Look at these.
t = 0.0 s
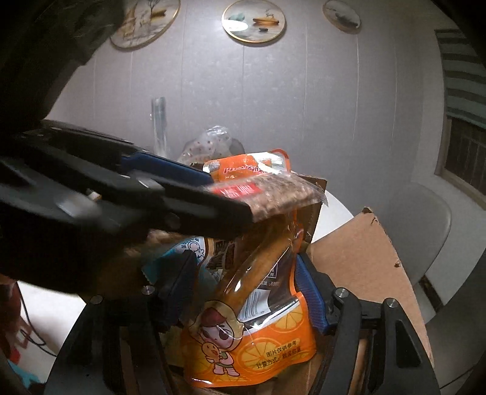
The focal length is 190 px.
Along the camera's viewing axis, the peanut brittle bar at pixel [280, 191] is 11.0cm out.
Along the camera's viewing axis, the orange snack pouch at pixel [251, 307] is 8.8cm out.
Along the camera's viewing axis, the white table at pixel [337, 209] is 47.8cm out.
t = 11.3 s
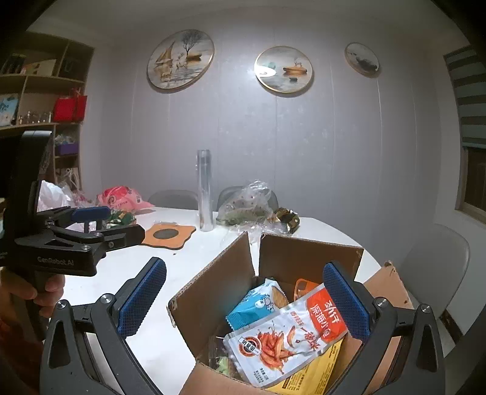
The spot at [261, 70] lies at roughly 100.9cm from the camera.
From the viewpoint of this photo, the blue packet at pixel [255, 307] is 17.1cm away.
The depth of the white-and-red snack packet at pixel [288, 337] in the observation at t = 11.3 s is 13.6cm.
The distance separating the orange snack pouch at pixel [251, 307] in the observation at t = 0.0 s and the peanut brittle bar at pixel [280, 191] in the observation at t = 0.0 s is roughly 6.8cm.
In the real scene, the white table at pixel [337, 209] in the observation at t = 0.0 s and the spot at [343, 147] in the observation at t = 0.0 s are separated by 91.5cm, point to point.
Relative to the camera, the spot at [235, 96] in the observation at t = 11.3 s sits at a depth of 111.4cm.
